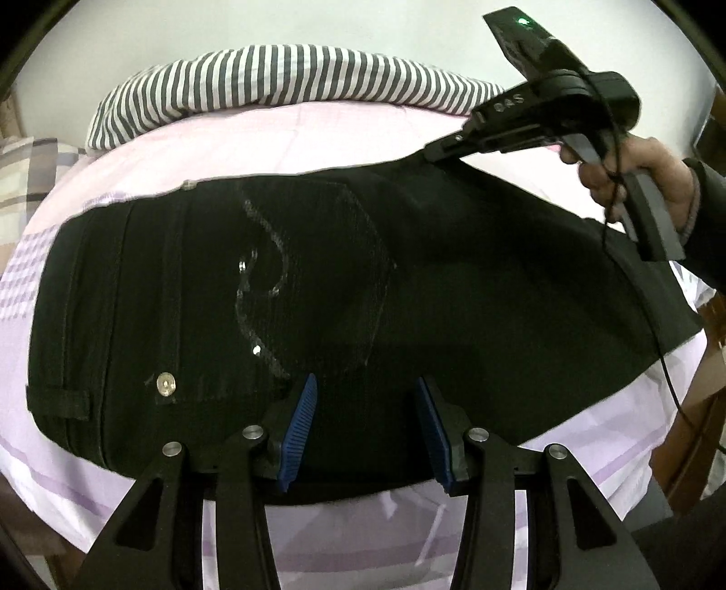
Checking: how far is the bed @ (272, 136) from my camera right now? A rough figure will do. Roughly 26 centimetres from the viewpoint.
